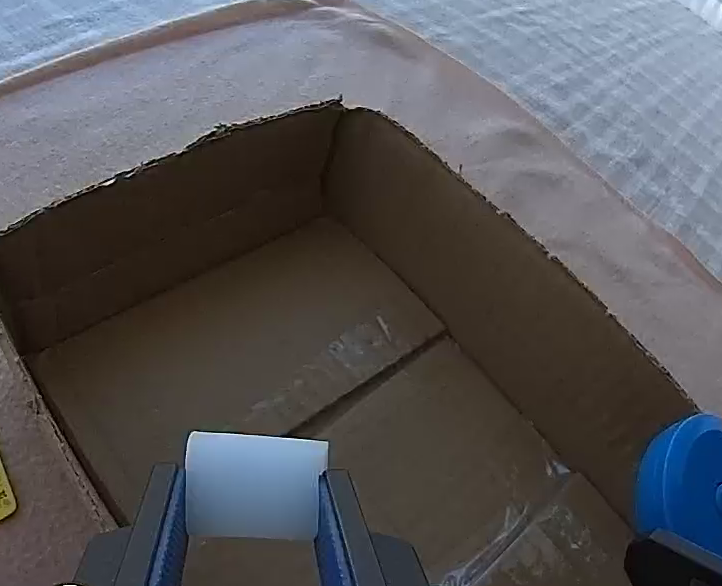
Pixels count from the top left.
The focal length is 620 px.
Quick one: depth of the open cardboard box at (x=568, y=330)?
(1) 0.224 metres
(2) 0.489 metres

(1) 0.224 metres

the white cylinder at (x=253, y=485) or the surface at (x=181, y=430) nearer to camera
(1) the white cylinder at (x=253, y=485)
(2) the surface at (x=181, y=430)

(1) the white cylinder at (x=253, y=485)

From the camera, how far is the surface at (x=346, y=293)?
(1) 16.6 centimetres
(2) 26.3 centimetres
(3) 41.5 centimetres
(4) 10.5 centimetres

(2) 26.3 centimetres

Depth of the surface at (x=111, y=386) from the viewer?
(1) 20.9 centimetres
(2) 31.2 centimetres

(1) 20.9 centimetres

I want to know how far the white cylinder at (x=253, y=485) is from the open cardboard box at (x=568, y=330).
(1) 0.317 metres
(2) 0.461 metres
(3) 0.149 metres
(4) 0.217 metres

(3) 0.149 metres

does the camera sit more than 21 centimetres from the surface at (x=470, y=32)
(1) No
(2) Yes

(2) Yes

